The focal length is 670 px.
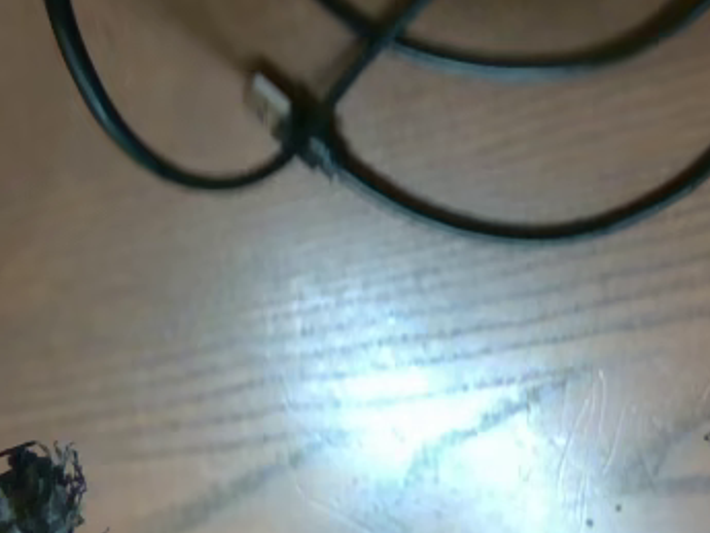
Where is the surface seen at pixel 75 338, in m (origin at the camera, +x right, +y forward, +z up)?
(-0.093, 0.227, -0.024)

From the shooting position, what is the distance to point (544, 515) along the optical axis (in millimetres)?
236

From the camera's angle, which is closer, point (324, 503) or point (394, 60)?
point (394, 60)

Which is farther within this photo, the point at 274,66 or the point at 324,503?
the point at 324,503

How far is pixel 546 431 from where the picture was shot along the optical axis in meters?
0.23

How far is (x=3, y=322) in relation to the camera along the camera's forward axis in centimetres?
22.7

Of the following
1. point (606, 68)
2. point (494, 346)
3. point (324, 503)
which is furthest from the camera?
point (324, 503)

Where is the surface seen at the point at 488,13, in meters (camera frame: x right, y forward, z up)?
(0.038, 0.189, 0.072)

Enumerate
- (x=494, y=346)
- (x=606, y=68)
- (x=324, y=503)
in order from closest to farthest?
1. (x=606, y=68)
2. (x=494, y=346)
3. (x=324, y=503)

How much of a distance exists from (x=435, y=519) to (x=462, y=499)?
1.3cm

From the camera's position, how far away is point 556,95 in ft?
0.64

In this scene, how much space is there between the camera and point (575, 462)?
0.23 m

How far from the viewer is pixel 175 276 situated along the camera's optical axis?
21.9 centimetres

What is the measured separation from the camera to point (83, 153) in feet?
0.69

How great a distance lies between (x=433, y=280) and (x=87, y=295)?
11.3 centimetres

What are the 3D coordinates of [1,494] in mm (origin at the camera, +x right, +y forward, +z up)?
(-43, 83, -28)

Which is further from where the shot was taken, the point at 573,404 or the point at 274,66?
the point at 573,404

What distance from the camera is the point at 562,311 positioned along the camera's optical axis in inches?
8.42

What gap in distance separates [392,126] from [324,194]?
2.9 cm

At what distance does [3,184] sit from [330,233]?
4.06 inches

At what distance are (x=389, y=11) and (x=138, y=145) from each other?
85mm

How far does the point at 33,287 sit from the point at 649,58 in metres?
0.20

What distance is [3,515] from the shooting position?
3.24 inches
